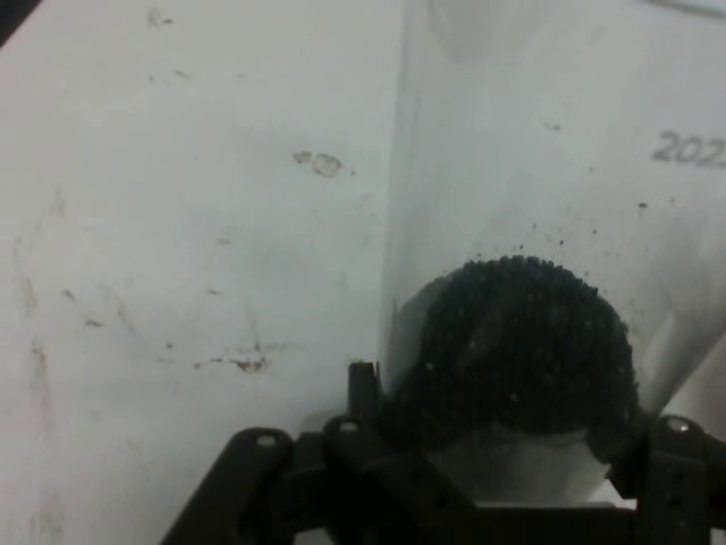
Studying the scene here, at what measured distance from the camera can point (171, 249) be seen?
248mm

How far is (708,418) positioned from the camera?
219 mm

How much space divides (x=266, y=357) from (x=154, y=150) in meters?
0.108

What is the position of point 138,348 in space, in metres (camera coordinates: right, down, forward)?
(-0.072, 0.025, 0.222)

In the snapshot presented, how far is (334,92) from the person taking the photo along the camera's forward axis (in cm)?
30.8

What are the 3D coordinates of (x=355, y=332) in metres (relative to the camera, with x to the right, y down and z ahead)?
(-0.003, 0.020, 0.231)

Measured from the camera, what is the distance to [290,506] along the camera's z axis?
0.418ft

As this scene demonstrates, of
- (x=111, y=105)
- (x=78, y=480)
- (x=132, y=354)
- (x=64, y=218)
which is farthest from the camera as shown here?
(x=111, y=105)

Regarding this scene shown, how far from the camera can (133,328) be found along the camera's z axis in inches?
8.90

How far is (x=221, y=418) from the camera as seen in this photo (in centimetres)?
20.9

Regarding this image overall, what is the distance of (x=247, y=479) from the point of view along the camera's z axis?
0.379 feet

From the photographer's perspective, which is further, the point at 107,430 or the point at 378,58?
the point at 378,58

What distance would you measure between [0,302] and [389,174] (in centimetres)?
15.0

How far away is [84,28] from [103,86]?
0.045 metres

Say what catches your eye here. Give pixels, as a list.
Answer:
- jar (534, 172)

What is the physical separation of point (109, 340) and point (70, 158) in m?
0.089

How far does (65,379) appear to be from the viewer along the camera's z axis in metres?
0.214

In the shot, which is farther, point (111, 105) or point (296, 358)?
point (111, 105)
